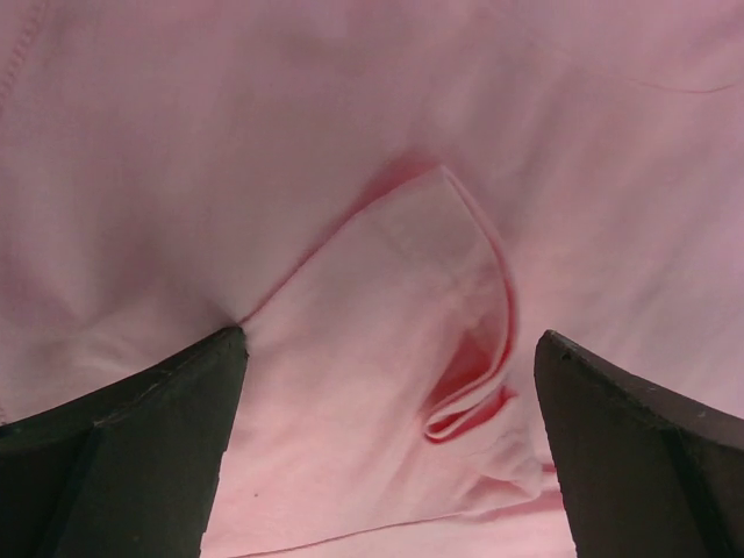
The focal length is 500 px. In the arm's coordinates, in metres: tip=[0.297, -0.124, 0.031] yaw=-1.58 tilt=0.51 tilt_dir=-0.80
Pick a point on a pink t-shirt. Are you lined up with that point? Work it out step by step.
Pink t-shirt: at (401, 180)
Spot straight below the gripper: (364, 314)
Error right in the picture ≈ 0.012 m
Error up in the picture ≈ 0.044 m
Picture right, in the arm's axes = (cos(yaw), sin(yaw)) = (cos(-1.58), sin(-1.58)) = (-0.009, -1.000)
Picture up, in the arm's axes = (-sin(yaw), cos(yaw)) = (1.000, -0.009)
Move = error right × picture right + error up × picture up = 0.012 × (-0.009, -1.000) + 0.044 × (1.000, -0.009) = (0.044, -0.012) m
Goal = tip + move = (0.297, -0.124) + (0.044, -0.012) = (0.341, -0.136) m
Length of the move = √(0.044² + (-0.012)²) = 0.046 m
Lined up (within 0.02 m)? 0.046 ≥ 0.02, so no
